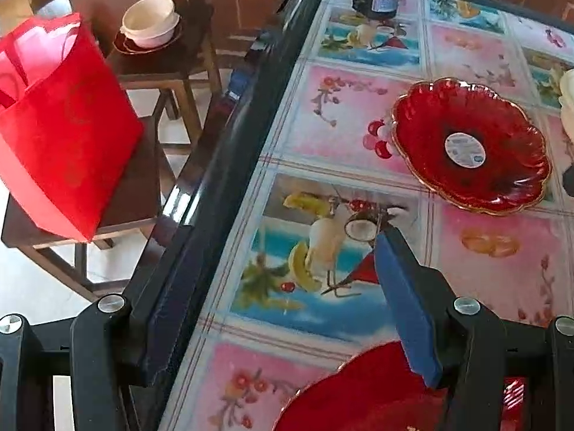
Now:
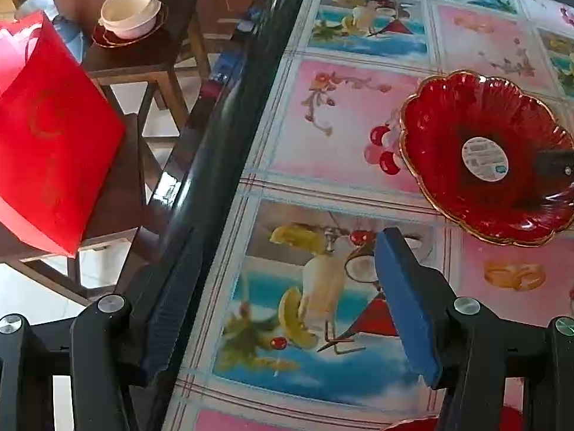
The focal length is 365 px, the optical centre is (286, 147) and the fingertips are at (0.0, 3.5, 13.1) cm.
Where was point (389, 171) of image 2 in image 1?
[383, 155]
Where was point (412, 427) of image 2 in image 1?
[389, 349]
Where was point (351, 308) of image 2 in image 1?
[349, 260]
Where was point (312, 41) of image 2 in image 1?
[321, 51]
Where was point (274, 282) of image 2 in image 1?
[286, 237]
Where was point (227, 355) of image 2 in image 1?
[244, 296]
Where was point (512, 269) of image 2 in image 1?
[487, 238]
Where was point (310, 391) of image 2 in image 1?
[313, 327]
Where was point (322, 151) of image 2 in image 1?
[327, 138]
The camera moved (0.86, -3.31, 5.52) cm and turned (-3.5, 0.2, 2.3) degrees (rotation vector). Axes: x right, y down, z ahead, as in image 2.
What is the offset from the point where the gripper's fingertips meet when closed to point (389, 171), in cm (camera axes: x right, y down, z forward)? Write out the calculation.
Match in image 1: (383, 155)
Lens distortion: small
Corrected for the turn = (383, 155) rotated by (3.5, -0.2, -2.3) degrees = (382, 129)
Shift in y = 129 − 171 = -42 px
Pixels from centre = 129 − 147 = -18 px
Depth = (focal length × move down − pixels from centre × move ahead) / shift = (365 × (-3.31) − (-18) × 5.52) / (-42) = (-1208.15 − (-99.36)) / (-42) = -1108.79 / (-42) = 26.4 cm
Right of the camera ≈ 7.6 cm
Down from the camera ≈ 1.7 cm
From the fingertips = (right, down, depth) − fingertips = (7.6, 1.7, 26.4) − (0.0, 3.5, 13.1) = (7.6, -1.8, 13.3) cm
If I closed now, would that point be between the fingertips? no
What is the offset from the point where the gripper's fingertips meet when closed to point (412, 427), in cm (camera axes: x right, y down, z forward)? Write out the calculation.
Match in image 1: (389, 349)
Lens distortion: too large to triangulate
Estimated depth ≈ 12.5 cm
Right of the camera ≈ 5.8 cm
Down from the camera ≈ 13.0 cm
From the fingertips = (right, down, depth) − fingertips = (5.8, 13.0, 12.5) − (0.0, 3.5, 13.1) = (5.8, 9.5, -0.6) cm
If I closed now, would that point be between the fingertips? no
